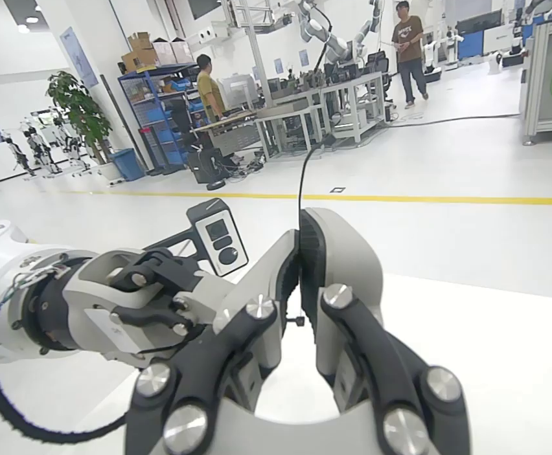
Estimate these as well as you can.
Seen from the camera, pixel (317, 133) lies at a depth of 384 centimetres.
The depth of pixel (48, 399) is 135 centimetres.
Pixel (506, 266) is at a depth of 129 centimetres.
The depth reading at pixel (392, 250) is 165 centimetres.
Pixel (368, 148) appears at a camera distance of 350 centimetres.
